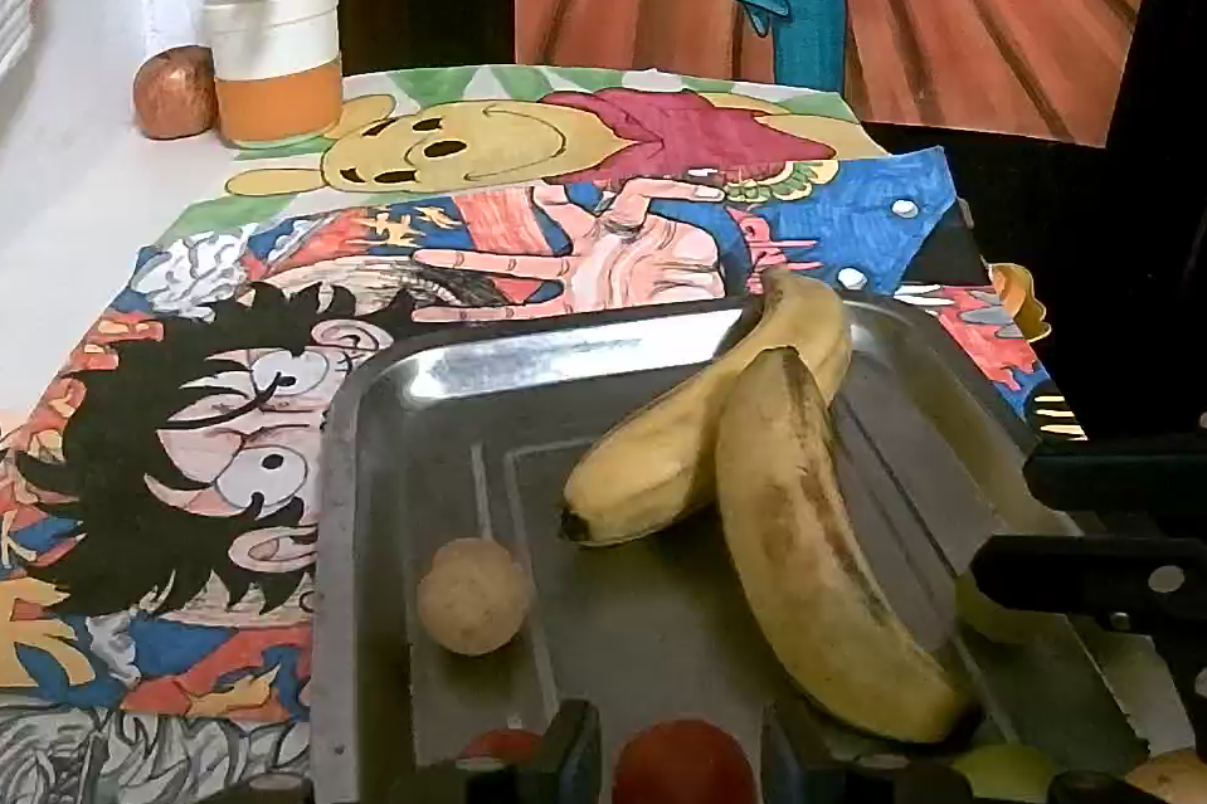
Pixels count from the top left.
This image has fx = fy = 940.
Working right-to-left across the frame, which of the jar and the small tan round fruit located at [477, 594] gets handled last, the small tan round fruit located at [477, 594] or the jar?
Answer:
the jar
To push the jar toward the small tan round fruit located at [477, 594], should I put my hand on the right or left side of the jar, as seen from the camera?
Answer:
left
